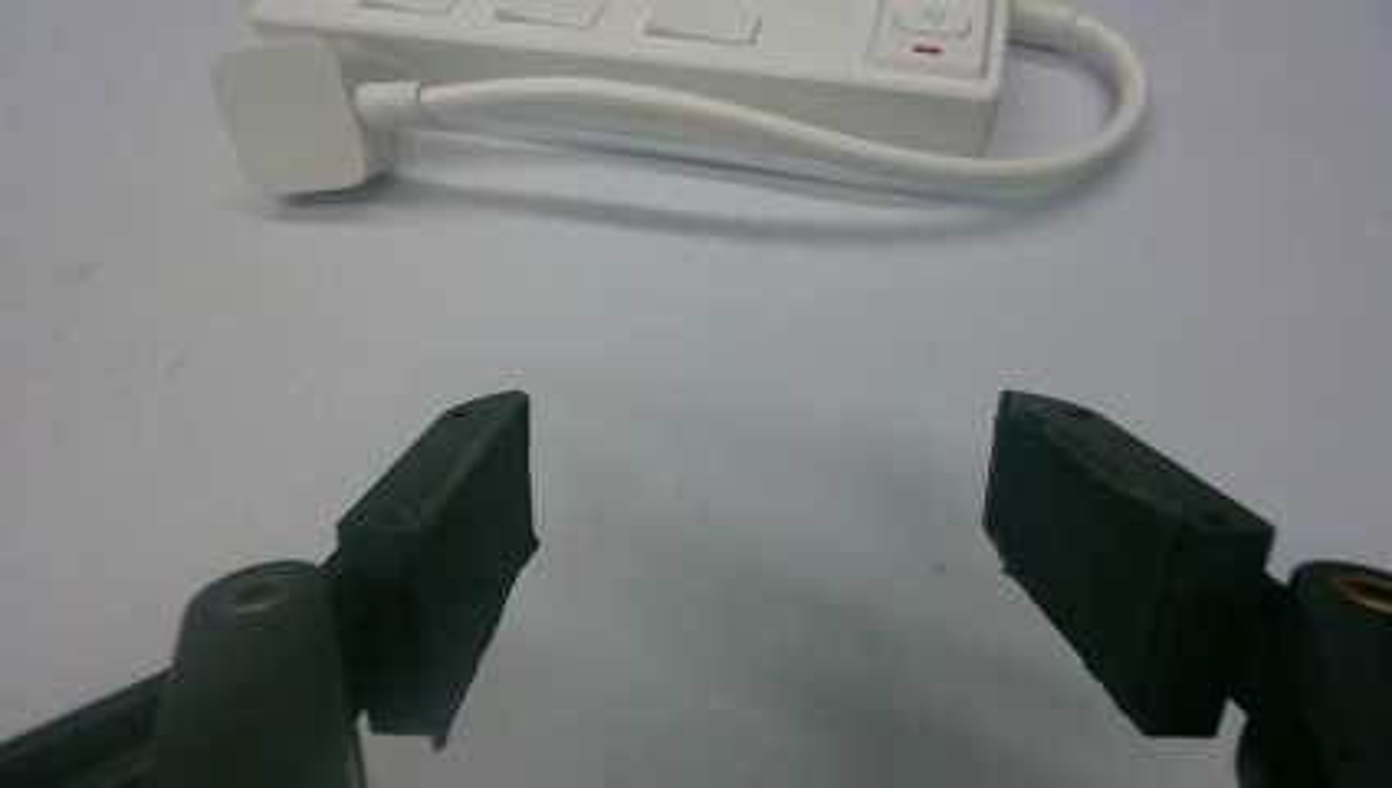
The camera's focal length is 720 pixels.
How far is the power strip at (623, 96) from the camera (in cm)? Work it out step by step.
Actual size ≈ 18.9 cm
Edges: (218, 96), (999, 96)
Size in pixels = 999 − 218 = 781 px
Depth = focal length × actual size ÷ size in pixels = 720 × 18.9 ÷ 781 = 17.4 cm
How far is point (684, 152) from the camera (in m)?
0.19
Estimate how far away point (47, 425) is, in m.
0.16
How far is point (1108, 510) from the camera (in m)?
0.07
